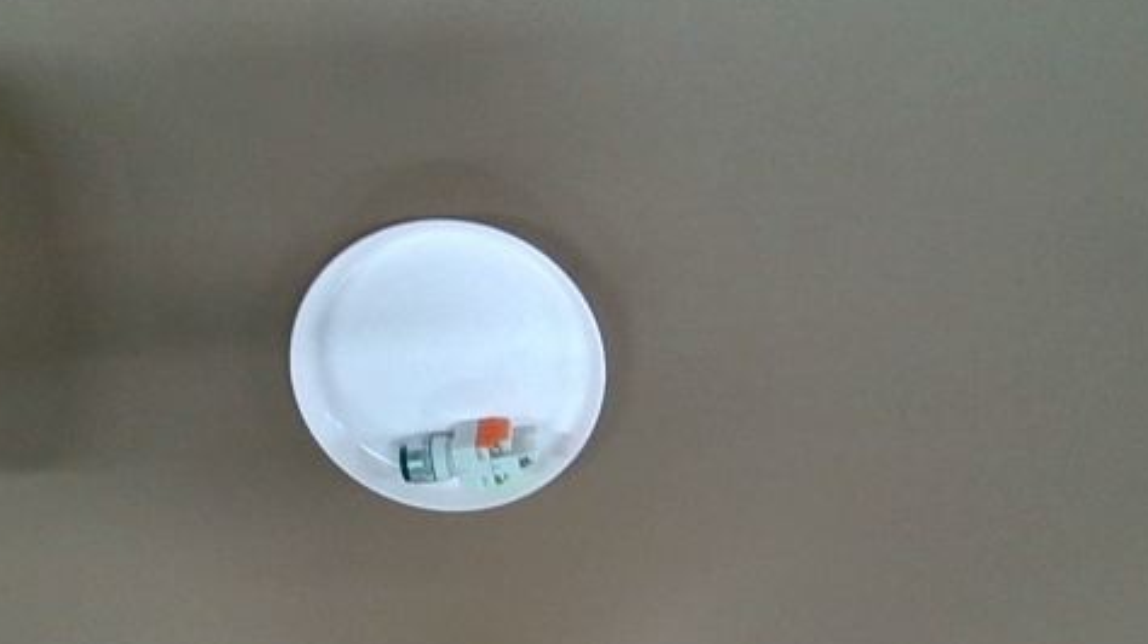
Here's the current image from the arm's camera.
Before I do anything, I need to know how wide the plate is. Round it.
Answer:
18 centimetres
